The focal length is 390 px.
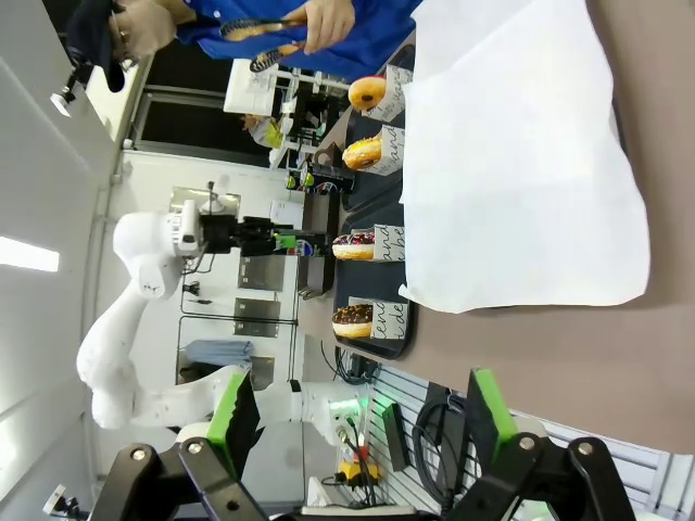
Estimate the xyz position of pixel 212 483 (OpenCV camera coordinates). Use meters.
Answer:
(-0.033, 0.053, 0.083)

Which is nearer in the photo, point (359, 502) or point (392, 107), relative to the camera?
point (392, 107)

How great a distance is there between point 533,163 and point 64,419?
3.88 meters

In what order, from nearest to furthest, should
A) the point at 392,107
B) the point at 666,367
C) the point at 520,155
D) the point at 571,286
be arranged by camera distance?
the point at 666,367
the point at 571,286
the point at 520,155
the point at 392,107

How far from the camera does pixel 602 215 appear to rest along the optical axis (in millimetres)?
253

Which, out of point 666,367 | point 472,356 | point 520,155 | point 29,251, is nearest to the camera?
point 666,367

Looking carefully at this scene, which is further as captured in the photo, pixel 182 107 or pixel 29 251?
pixel 182 107

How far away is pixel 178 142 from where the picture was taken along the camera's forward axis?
392.5cm

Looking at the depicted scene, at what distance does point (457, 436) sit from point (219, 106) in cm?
437.5

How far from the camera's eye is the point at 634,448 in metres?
0.32

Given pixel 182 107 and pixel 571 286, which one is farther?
pixel 182 107

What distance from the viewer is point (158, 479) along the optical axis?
0.09 metres

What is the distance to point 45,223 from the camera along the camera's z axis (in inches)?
93.12

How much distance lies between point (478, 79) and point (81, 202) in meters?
3.63

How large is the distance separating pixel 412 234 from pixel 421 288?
7.0 cm

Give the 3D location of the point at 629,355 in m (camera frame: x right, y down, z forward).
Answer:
(0.206, 0.064, 0.231)

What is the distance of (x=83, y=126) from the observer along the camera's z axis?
268.2 centimetres

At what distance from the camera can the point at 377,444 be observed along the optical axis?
926 millimetres

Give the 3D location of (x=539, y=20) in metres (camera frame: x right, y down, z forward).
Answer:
(0.188, -0.244, 0.300)

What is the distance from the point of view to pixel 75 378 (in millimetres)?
2975

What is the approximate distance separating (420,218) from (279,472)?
3954mm

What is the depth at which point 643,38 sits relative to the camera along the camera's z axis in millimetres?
210

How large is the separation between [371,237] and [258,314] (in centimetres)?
370.8
